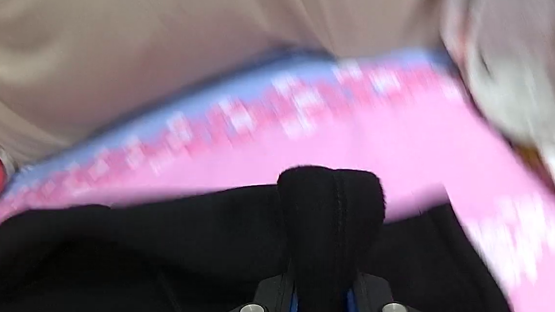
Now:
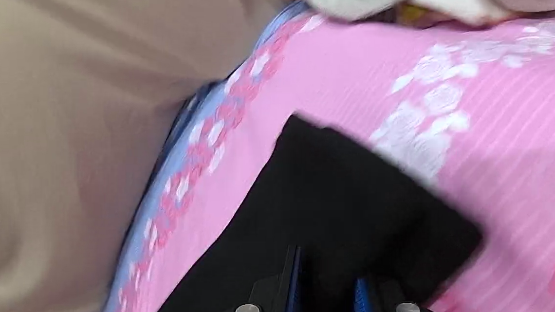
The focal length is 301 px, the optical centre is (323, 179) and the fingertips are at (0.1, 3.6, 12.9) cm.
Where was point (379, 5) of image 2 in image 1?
[518, 133]
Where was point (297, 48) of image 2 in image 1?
[431, 107]
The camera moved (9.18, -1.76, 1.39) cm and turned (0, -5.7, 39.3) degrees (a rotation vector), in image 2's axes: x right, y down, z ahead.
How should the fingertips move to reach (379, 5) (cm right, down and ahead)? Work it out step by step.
Match in image 1: (518, 133)
Lens distortion: too large to triangulate
Depth by eye ≈ 21.7 cm
Right of the camera ≈ 4.7 cm
Down from the camera ≈ -14.5 cm
From the fingertips = (right, down, depth) − fingertips = (4.7, -14.5, 21.7) − (0.1, 3.6, 12.9) = (4.6, -18.1, 8.8) cm
Would the fingertips close on that exact spot? no
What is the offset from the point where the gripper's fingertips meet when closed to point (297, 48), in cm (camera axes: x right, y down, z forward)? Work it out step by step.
Match in image 1: (431, 107)
Lens distortion: small
Without the rotation = (431, 107) rotated by (0, 5.7, -39.3) degrees = (390, 41)
Disparity in x = 390 − 297 = 93 px
Pixels from centre = 390 − 323 = 67 px
Depth = (focal length × move right − pixels from centre × move ahead) ÷ disparity = (301 × 9.18 − 67 × 1.39) ÷ 93 = (2763.18 − 93.13) ÷ 93 = 2670.05 ÷ 93 = 28.7 cm
Right of the camera ≈ -2.7 cm
Down from the camera ≈ -13.4 cm
From the fingertips = (right, down, depth) − fingertips = (-2.7, -13.4, 28.7) − (0.1, 3.6, 12.9) = (-2.8, -17.0, 15.8) cm
Would the fingertips close on that exact spot? no
